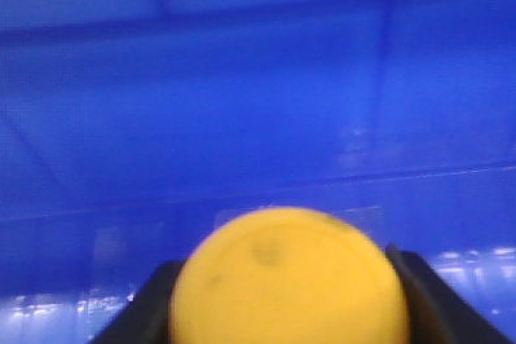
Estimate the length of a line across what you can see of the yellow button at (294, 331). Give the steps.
Real span ~ 3.5 cm
Edges: (171, 331), (408, 331)
Span in pixels = 408 - 171 = 237 px
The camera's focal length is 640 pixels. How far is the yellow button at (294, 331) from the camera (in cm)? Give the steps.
Depth = focal length * real span / span in pixels = 640 * 3.5 / 237 = 9.5 cm
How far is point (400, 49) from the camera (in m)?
0.226
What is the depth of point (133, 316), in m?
0.091
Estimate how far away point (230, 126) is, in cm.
25.6
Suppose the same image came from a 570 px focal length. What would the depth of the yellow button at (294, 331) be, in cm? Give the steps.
Depth = focal length * real span / span in pixels = 570 * 3.5 / 237 = 8.4 cm
